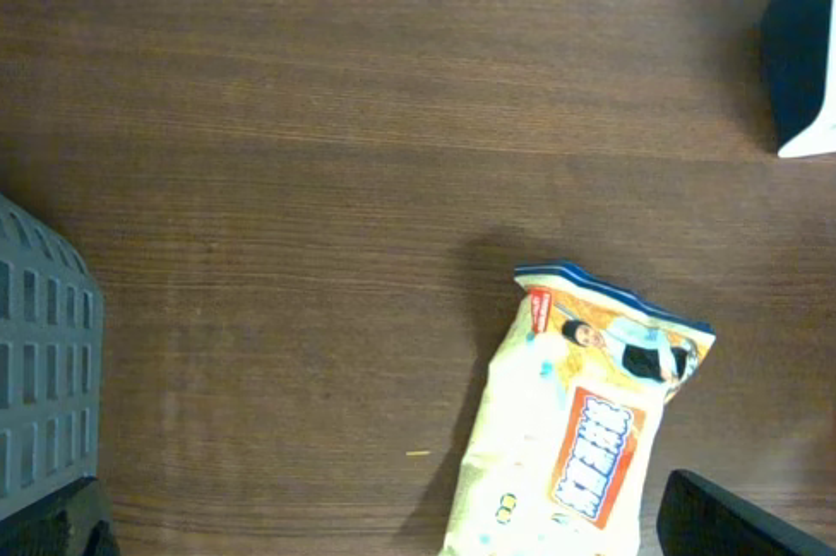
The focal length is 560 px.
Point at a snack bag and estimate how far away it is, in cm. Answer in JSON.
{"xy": [598, 356], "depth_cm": 33.8}
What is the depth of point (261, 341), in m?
0.375
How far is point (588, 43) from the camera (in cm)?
41.0
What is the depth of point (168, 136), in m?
0.386
